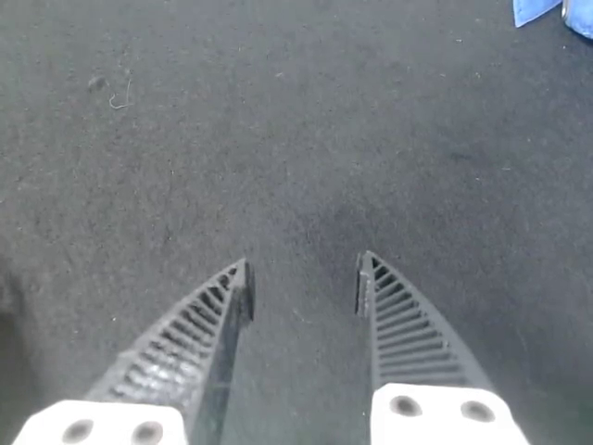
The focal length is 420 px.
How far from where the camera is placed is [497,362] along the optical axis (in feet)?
0.55

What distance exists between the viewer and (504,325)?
0.17 metres

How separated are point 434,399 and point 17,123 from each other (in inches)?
10.08

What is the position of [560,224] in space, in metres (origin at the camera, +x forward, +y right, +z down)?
(0.183, 0.117, 0.003)

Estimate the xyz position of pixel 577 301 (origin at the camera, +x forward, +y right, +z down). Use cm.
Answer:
(17.2, 11.7, 3.5)

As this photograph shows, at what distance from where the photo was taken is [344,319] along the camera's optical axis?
0.18 meters

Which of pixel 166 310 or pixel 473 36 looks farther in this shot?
pixel 473 36

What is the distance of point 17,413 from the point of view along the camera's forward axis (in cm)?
18.2

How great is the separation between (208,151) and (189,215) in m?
0.04

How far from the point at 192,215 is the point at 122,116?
0.247 ft

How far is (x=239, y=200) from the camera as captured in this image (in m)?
0.21

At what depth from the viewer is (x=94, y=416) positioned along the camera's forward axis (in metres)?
0.07

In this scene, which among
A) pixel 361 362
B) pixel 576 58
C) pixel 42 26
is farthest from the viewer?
pixel 42 26

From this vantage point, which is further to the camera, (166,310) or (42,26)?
(42,26)

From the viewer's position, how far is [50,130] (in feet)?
0.77

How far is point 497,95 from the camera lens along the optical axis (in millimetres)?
211

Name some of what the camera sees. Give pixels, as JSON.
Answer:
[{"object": "blue scrap", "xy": [526, 9]}]

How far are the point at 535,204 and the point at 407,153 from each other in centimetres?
6.0
